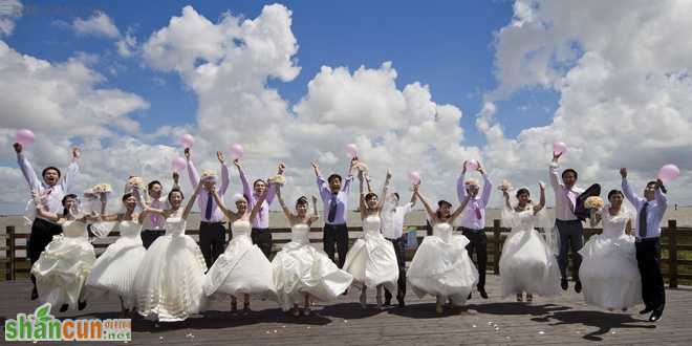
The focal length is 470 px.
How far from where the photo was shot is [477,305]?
27.2ft

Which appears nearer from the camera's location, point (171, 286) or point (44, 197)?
point (171, 286)

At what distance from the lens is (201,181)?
7168 millimetres

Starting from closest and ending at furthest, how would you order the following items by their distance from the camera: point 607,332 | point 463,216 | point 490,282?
point 607,332 < point 463,216 < point 490,282

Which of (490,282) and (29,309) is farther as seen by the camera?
(490,282)

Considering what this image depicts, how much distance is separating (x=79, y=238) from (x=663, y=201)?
358 inches

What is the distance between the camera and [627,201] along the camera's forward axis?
7.88 m

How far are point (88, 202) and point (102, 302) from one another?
2.34m

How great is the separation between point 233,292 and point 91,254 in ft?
8.55

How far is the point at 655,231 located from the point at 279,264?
567cm

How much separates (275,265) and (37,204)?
4090 millimetres

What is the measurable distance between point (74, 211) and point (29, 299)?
321 centimetres

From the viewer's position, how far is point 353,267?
757 centimetres

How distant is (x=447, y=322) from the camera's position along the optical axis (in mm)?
6965

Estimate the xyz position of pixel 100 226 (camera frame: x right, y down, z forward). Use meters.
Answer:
(-4.04, 0.89, 7.71)

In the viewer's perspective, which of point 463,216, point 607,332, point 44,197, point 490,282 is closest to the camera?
point 607,332

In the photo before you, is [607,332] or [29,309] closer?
[607,332]

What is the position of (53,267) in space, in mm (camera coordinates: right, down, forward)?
(-4478, 1455, 7199)

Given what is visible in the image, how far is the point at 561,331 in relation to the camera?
254 inches

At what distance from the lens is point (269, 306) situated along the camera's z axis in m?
8.19

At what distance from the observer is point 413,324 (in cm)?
683

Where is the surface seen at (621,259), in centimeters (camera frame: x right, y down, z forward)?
(421, 132, 718)

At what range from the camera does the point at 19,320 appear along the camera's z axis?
277 inches
